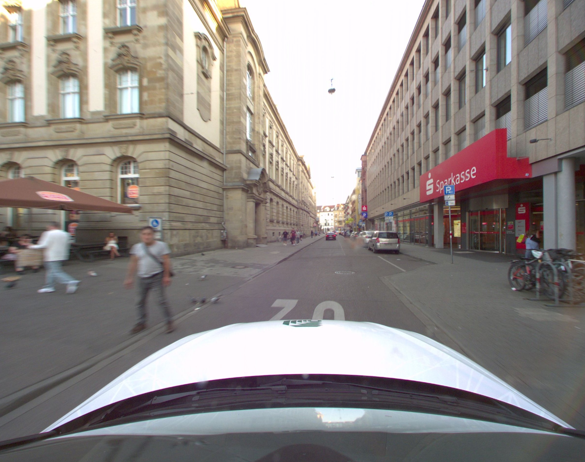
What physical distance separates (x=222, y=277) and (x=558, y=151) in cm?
1220

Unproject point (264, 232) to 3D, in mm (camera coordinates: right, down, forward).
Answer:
(-2776, 106, 23306)

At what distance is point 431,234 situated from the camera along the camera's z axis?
23.0 metres

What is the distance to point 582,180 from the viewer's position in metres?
9.62

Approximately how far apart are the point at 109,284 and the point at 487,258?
15383 millimetres

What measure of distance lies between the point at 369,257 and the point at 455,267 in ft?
17.0

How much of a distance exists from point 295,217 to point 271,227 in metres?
18.8

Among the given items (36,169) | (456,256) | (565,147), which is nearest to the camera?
(565,147)

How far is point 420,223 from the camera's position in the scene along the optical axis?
2081cm

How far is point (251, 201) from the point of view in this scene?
19.9 meters

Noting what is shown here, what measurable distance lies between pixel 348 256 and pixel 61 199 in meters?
13.4

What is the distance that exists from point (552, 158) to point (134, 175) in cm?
1910

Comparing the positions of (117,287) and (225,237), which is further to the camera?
(225,237)

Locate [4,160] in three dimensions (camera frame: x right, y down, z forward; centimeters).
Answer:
(-1732, -415, 1472)

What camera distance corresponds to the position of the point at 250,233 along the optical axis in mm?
19991

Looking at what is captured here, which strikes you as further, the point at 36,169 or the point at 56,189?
the point at 36,169

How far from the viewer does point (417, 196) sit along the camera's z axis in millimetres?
21181

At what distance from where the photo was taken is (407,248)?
19.2 meters

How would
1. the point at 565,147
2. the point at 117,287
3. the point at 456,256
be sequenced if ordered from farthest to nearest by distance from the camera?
the point at 456,256 → the point at 565,147 → the point at 117,287

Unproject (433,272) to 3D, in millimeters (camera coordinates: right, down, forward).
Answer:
(4929, 1431, 8134)

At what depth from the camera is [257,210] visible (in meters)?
23.1

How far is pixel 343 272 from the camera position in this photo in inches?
354

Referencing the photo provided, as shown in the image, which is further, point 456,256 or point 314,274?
point 456,256
